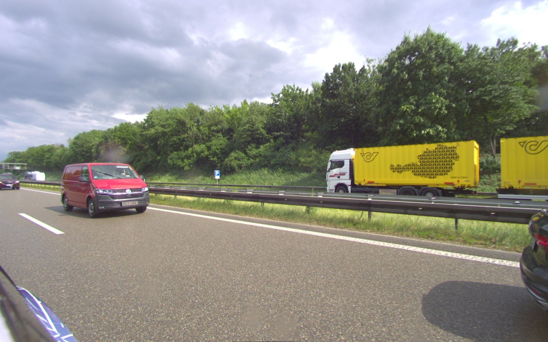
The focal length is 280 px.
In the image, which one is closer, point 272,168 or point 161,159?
point 272,168

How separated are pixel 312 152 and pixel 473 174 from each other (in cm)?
2641

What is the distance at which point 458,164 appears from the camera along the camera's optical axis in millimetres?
17247

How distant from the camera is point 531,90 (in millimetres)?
26134

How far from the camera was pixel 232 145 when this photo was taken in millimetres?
56875

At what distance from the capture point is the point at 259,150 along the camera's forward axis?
1970 inches

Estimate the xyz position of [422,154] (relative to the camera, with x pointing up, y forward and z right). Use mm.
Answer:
(1011, 18542, 9972)

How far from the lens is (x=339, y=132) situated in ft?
153

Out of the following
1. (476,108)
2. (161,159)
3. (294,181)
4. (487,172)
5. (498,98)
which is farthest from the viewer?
(161,159)

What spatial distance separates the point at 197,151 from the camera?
58.2 metres

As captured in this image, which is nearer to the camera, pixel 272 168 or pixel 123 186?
pixel 123 186

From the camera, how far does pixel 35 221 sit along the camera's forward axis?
9.40 meters

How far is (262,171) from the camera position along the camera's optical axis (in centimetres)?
4600

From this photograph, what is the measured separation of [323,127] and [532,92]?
22.7 metres

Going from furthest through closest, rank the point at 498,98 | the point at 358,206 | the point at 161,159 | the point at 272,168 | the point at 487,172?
the point at 161,159
the point at 272,168
the point at 498,98
the point at 487,172
the point at 358,206

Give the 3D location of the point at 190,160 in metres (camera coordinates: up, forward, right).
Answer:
(1.96, 60.90, -16.89)

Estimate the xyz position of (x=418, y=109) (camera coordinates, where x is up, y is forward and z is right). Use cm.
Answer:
(567, 2738, 1433)

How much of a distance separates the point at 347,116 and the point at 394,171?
879 inches

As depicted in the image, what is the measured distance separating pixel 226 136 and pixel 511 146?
50.9m

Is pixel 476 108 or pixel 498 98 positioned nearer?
pixel 498 98

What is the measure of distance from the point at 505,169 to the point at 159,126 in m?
63.9

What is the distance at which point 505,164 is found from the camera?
15821mm

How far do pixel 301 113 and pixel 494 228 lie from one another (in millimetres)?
43527
